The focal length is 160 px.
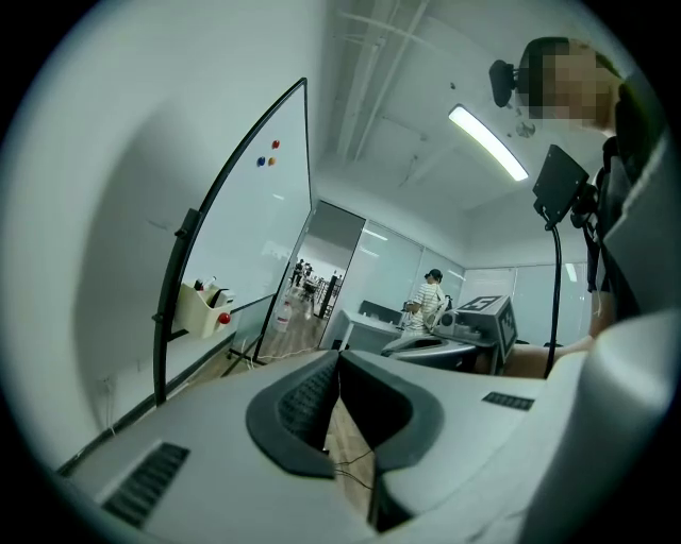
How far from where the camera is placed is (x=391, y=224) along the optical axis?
2.661 metres

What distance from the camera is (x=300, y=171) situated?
762 mm

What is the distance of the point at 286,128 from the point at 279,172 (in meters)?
0.172

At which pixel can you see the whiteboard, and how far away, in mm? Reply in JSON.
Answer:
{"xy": [250, 245], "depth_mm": 587}

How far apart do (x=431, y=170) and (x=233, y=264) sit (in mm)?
3201

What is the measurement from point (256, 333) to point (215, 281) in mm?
1601

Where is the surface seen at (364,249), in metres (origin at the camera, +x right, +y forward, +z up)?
(0.405, 2.623, 0.368)

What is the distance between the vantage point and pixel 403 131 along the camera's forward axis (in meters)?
1.790

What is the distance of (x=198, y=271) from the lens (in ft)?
1.086

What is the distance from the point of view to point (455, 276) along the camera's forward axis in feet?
9.335

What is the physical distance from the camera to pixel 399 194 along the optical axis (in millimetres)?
2692

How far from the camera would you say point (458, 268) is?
2.854 meters

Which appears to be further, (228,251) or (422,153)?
(422,153)

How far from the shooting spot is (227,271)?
1.567ft

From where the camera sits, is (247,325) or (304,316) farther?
(304,316)

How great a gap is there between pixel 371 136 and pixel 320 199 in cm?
133.3

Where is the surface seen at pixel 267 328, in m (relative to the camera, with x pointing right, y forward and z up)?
(-1.133, 2.313, -0.906)

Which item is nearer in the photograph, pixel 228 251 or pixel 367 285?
pixel 228 251
